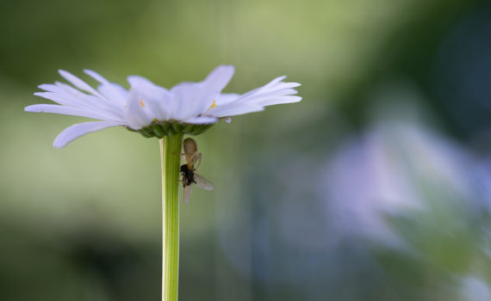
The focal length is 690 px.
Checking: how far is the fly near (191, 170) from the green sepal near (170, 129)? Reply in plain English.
The segment joining the fly near (191, 170) and the green sepal near (170, 129) has a length of 24 millimetres.
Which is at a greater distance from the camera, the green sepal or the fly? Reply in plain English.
Comparing how far the green sepal and the fly are from the camera, the farther is the fly.
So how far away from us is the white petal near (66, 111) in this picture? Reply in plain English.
The camera sees the white petal near (66, 111) at a depth of 99 millimetres.
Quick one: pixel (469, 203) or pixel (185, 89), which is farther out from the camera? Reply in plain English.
Seen from the camera, of pixel (185, 89) and pixel (469, 203) the further one is pixel (469, 203).
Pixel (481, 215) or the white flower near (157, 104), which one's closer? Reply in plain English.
Depth-wise, of the white flower near (157, 104) and pixel (481, 215), the nearer is the white flower near (157, 104).
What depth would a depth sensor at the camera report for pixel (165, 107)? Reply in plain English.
The camera sees pixel (165, 107) at a depth of 95 millimetres.
